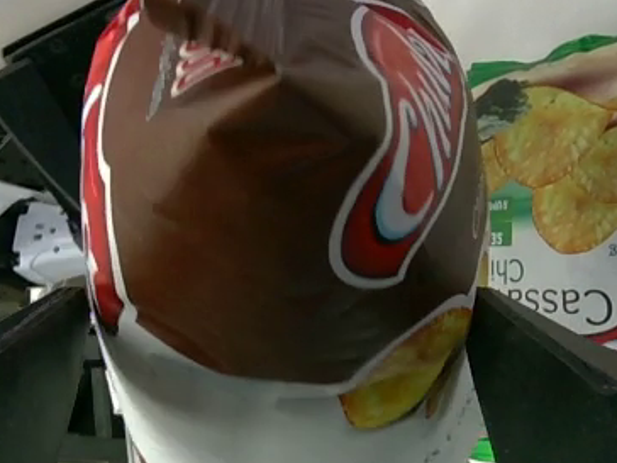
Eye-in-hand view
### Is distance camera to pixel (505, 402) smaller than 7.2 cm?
nope

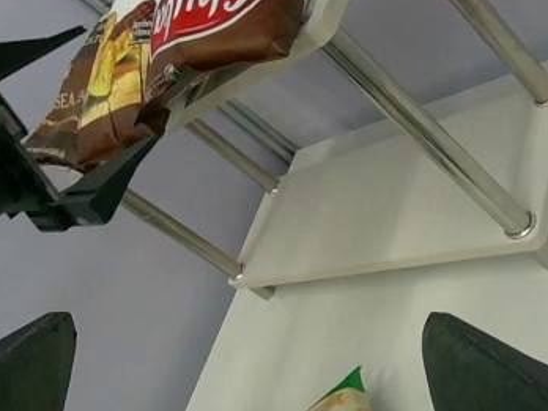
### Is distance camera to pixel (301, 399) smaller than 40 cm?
nope

